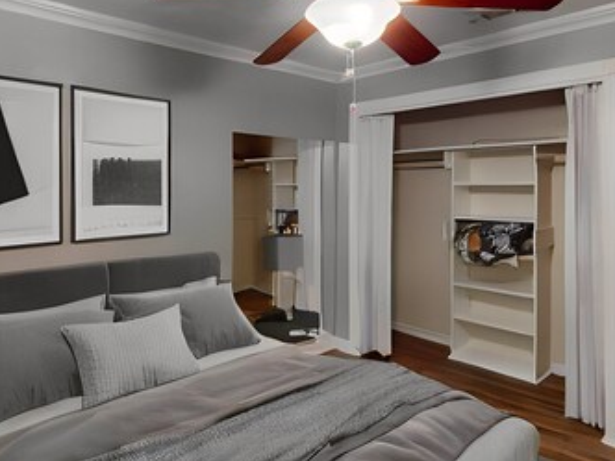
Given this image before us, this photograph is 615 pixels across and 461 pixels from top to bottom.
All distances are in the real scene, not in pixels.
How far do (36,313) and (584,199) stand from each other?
3296 mm

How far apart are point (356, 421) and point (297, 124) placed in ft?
9.26

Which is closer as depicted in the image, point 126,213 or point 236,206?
point 126,213

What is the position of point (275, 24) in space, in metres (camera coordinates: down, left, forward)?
(-1.36, 0.21, 3.11)

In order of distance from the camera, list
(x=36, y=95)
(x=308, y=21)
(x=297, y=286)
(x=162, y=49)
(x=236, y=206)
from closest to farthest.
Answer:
(x=308, y=21), (x=36, y=95), (x=162, y=49), (x=297, y=286), (x=236, y=206)

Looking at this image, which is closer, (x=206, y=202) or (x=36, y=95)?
(x=36, y=95)

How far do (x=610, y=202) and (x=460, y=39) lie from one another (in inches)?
59.9

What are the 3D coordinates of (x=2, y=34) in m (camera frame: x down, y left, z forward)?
(-1.11, 1.70, 2.68)

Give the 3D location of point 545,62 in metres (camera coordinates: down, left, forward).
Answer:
(-1.13, -1.60, 3.12)

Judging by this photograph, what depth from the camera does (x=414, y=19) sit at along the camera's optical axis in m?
3.02

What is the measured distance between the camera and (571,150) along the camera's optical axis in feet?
10.4

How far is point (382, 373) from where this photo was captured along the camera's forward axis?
7.98 feet

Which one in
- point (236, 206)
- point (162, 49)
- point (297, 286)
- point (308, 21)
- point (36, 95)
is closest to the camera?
point (308, 21)

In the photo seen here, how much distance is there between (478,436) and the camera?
2028 millimetres

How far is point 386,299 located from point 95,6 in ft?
10.7

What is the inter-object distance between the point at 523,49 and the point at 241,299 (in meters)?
4.38

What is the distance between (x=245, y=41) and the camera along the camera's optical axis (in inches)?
136

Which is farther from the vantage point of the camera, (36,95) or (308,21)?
(36,95)

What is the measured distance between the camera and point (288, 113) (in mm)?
4147

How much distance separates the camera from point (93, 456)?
1.79 metres

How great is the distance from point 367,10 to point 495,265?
323 centimetres

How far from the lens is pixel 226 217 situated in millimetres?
3797

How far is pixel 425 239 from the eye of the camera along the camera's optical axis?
5.05 meters
